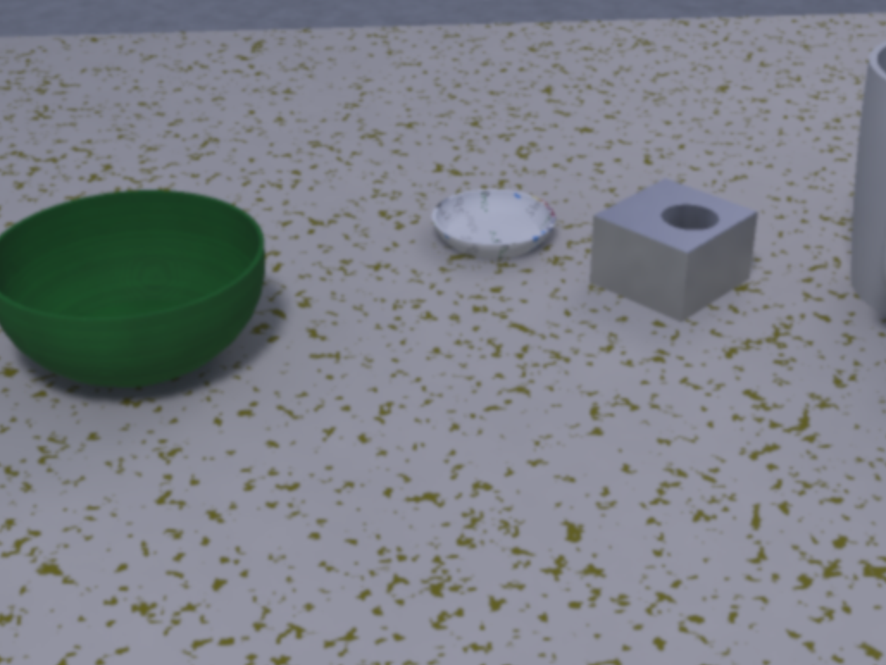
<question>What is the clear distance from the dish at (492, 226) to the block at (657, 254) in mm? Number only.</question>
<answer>36</answer>
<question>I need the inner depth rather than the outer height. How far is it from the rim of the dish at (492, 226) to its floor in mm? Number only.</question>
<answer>10</answer>
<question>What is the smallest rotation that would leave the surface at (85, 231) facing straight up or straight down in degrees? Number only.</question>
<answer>80</answer>
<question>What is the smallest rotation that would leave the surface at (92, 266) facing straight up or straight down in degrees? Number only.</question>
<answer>58</answer>
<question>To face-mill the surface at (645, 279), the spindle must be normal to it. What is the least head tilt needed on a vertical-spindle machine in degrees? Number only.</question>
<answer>90</answer>
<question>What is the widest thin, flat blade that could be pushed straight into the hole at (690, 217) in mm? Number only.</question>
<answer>29</answer>
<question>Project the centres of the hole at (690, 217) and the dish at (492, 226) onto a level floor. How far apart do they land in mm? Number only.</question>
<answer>109</answer>
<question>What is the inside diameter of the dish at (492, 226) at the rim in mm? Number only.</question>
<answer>62</answer>
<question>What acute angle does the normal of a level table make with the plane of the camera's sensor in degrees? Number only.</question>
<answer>32</answer>
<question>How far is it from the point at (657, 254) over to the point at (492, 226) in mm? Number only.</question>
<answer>119</answer>
